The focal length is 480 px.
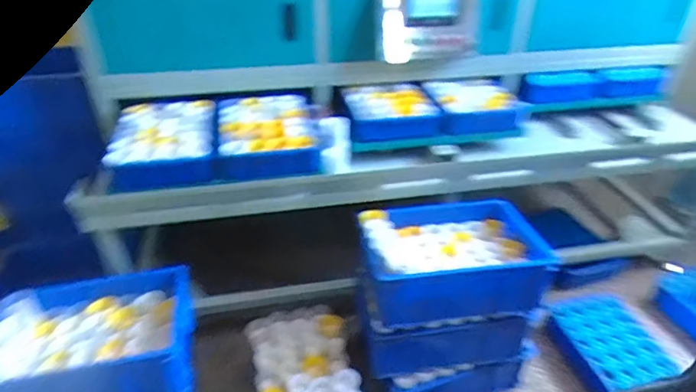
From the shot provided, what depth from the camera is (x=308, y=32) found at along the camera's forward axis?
5.397 ft

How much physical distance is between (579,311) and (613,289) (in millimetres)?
284

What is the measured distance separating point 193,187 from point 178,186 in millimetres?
44

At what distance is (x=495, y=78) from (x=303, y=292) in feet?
4.068

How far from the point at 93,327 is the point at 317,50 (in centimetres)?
110.8

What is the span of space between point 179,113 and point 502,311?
1.183 metres

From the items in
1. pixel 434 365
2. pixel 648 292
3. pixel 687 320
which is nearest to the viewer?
pixel 434 365

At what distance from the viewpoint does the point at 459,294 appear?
1.280 m

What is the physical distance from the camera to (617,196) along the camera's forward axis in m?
2.143

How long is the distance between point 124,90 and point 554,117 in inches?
64.37

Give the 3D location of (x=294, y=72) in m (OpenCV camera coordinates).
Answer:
(-0.193, -0.450, 1.759)

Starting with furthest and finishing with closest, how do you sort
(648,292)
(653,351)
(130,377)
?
(648,292) > (653,351) > (130,377)

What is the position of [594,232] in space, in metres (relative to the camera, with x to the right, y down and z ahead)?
(1.118, 0.165, 2.191)

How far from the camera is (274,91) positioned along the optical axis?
1.805 metres

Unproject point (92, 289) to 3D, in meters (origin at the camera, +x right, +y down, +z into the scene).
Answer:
(-0.732, 0.269, 1.388)

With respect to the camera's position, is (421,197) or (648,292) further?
(648,292)

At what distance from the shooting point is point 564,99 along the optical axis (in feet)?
6.723

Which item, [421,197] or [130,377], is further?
[421,197]

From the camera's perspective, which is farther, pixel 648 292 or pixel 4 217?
pixel 4 217

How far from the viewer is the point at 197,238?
5.932ft

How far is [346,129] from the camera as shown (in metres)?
1.507

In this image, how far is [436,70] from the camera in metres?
2.001

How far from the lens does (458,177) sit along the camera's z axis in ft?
5.143
